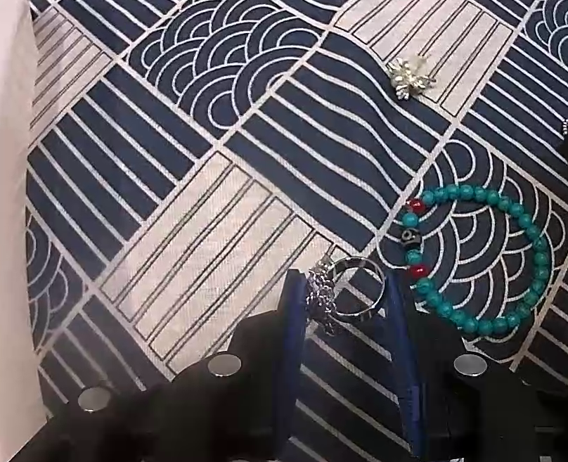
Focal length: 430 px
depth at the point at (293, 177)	7in
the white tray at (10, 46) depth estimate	4in
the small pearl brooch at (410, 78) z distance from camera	7in
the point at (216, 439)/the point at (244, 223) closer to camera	the point at (216, 439)
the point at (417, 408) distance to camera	3in
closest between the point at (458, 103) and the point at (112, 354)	the point at (112, 354)
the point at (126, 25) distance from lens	8in
